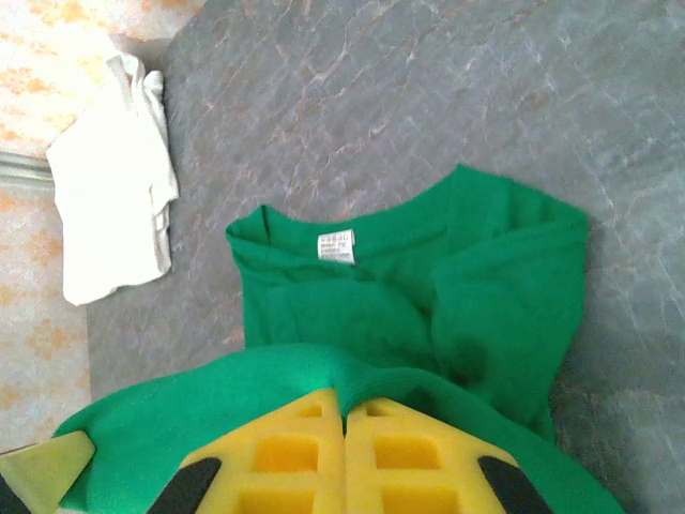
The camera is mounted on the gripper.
Input: Compare pixel (379, 397) with pixel (489, 299): which one is closer to the camera? Use a full sentence.
Output: In the comparison between pixel (379, 397) and pixel (489, 299), the closer to the camera is pixel (379, 397).
Input: Along the viewing direction, how far away is pixel (592, 123)? Use a full sentence.
Output: As far as I can tell, pixel (592, 123) is 0.174 meters from the camera.
Input: camera to pixel (206, 308) distance pls
Use a full sentence.
Output: Pixel (206, 308) is at a depth of 0.378 meters.
Input: how far is pixel (489, 299) from pixel (379, 397) in real life
Use a full sentence.
Output: In the real scene, pixel (379, 397) and pixel (489, 299) are separated by 0.111 meters, point to point.
